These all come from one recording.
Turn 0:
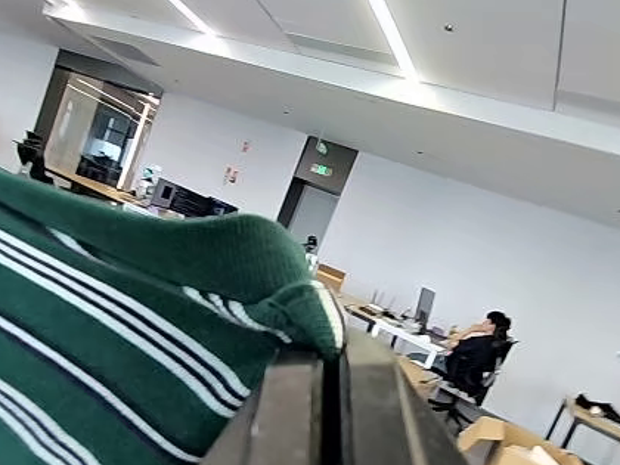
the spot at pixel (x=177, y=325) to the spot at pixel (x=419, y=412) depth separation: 42 mm
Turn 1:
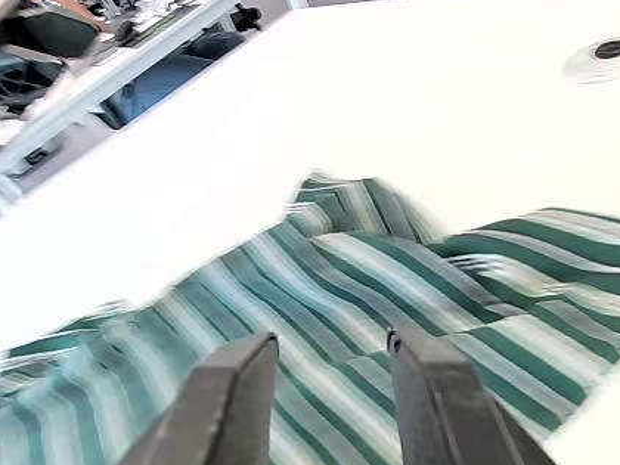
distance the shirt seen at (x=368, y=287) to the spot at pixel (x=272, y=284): 73 mm
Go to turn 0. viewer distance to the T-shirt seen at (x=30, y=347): 128 mm
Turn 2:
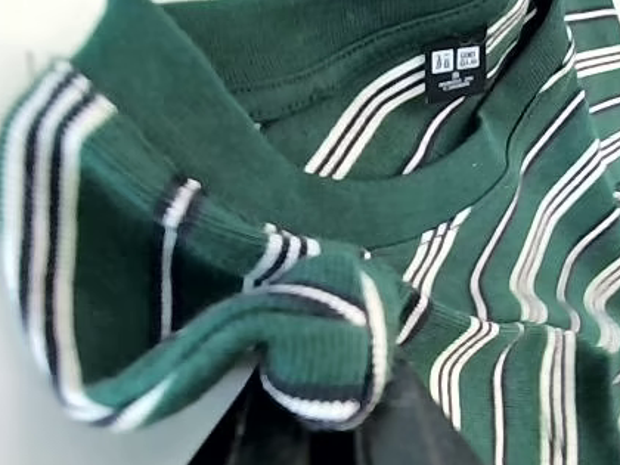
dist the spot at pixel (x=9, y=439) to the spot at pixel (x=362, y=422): 78 mm
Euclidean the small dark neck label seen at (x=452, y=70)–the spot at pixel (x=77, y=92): 110 mm
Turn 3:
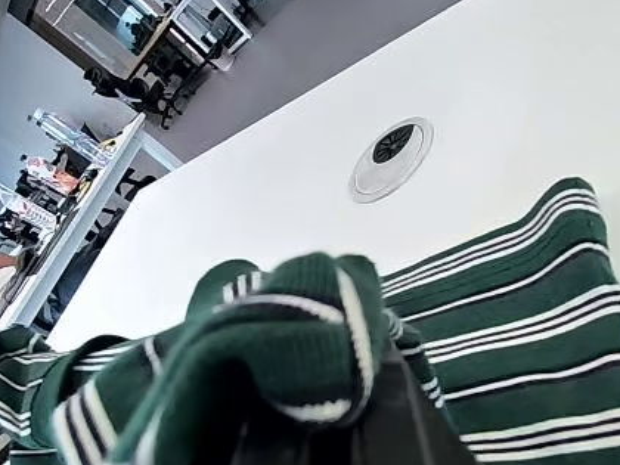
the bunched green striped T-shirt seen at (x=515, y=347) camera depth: 173 mm
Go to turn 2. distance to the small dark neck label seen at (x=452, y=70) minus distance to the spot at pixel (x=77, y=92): 64 mm
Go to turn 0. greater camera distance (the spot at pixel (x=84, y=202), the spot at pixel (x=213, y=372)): the spot at pixel (x=84, y=202)
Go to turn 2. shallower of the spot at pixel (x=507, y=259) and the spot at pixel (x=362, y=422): the spot at pixel (x=362, y=422)
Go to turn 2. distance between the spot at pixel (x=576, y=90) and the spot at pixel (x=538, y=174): 47 mm
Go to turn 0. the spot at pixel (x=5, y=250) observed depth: 141 mm
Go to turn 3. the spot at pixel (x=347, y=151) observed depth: 421 mm
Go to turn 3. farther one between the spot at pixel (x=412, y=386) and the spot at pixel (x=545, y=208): the spot at pixel (x=545, y=208)
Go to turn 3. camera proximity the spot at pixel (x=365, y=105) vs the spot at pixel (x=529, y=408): the spot at pixel (x=529, y=408)
